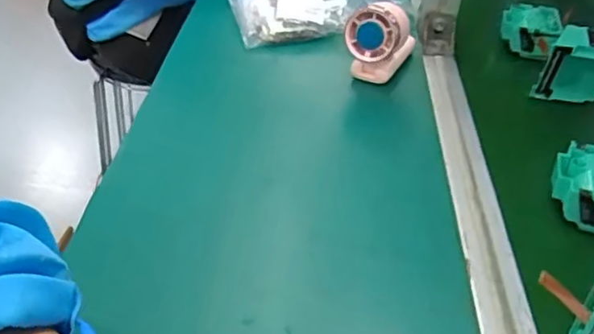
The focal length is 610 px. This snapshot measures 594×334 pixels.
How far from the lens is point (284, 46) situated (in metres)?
0.735

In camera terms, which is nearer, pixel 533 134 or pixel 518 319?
pixel 518 319

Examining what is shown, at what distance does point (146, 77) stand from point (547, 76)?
2.350ft

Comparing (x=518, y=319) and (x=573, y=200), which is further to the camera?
(x=573, y=200)

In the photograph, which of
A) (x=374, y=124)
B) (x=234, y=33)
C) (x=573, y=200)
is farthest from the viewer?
(x=234, y=33)

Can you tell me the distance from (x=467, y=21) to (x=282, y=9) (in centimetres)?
40.7

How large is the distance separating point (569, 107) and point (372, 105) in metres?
0.218

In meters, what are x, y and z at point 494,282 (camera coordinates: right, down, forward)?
(0.142, 0.083, 0.453)

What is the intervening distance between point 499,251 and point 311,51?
1.177ft

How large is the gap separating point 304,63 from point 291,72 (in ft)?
0.087

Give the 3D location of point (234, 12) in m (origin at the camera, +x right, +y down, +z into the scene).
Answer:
(-0.082, -0.200, 0.771)

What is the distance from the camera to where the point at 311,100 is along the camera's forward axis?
64.5 cm

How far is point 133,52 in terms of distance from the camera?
108.3 cm

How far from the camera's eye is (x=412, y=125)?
2.029ft

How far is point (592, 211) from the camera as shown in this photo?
494mm

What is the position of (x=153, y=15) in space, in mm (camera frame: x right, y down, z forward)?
(-254, -267, 1039)

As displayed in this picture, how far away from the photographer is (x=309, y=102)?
64.1 centimetres

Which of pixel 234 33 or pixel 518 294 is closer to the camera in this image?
pixel 518 294

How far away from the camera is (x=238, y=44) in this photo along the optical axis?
2.341 ft

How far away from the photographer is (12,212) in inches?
13.69

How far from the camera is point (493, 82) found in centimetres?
71.7

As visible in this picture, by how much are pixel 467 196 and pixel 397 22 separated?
0.694 ft

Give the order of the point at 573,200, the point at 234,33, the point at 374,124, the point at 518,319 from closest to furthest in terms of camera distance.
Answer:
the point at 518,319, the point at 573,200, the point at 374,124, the point at 234,33
